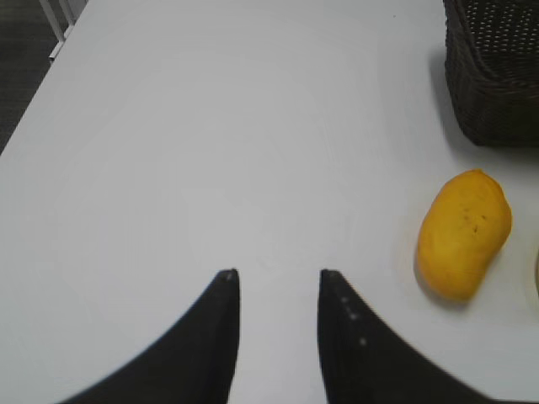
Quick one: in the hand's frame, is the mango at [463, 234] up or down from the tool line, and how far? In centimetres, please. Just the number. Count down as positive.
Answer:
7.4
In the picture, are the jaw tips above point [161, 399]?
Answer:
yes
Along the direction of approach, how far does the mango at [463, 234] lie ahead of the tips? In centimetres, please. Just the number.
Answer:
19.1
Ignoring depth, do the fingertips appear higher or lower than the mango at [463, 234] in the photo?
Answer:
lower
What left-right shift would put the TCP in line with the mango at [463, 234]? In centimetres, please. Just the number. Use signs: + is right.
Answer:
14.7
